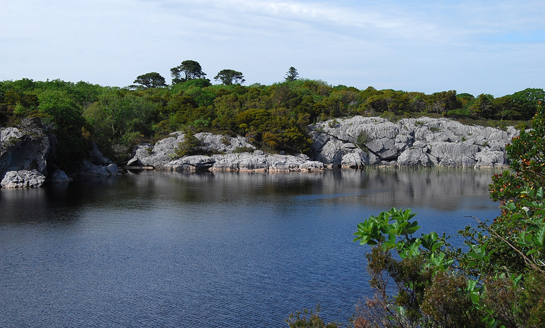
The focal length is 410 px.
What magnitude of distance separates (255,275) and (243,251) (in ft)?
9.67

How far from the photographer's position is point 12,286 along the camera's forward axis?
12.1 m

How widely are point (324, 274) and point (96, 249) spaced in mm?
9245

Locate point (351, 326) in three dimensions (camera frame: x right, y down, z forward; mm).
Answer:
(1634, 3352, 8383)

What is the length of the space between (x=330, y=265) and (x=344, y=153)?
54.4m

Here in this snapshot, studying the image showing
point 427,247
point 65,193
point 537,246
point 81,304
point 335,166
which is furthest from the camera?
point 335,166

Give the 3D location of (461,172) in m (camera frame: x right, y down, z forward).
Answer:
(26.10, 1.24, 56.22)

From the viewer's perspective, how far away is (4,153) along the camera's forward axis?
36469 millimetres

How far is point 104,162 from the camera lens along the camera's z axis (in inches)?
2100

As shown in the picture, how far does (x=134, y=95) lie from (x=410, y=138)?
50.7 m

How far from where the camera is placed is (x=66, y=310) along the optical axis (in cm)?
1069

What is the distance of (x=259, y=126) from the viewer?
65062 millimetres

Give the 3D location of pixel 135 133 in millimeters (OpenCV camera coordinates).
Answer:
(-21436, -4749, 63875)

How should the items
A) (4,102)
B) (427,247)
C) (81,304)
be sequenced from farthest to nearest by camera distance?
(4,102)
(81,304)
(427,247)

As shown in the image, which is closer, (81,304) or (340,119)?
(81,304)

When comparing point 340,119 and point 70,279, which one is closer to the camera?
point 70,279

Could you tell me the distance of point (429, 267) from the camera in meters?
5.09

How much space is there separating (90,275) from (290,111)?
205 feet

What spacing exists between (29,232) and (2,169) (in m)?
23.2

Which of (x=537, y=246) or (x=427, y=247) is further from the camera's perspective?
(x=427, y=247)

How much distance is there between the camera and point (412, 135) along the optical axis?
69.4 m

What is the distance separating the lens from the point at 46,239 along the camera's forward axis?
17562 millimetres

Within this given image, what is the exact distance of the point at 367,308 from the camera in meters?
8.86
